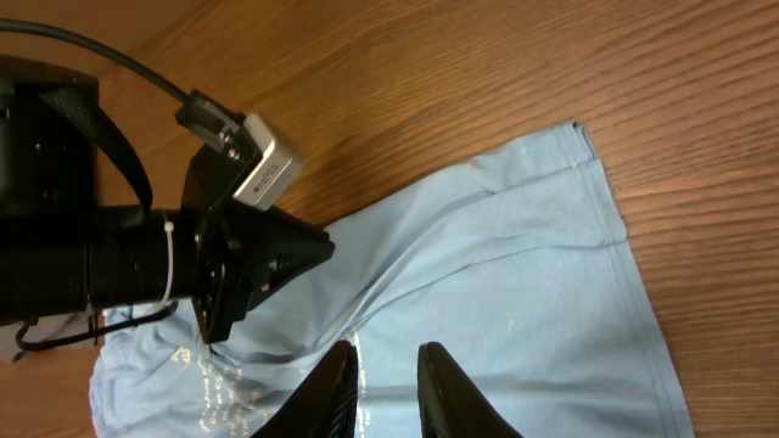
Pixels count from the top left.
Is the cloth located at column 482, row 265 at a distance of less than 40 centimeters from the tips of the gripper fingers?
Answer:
Yes.
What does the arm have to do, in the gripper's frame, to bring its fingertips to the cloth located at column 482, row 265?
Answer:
Right: 8.0 centimeters, down: 10.3 centimeters, forward: 21.3 centimeters.
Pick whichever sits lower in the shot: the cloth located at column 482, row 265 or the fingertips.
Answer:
The fingertips.
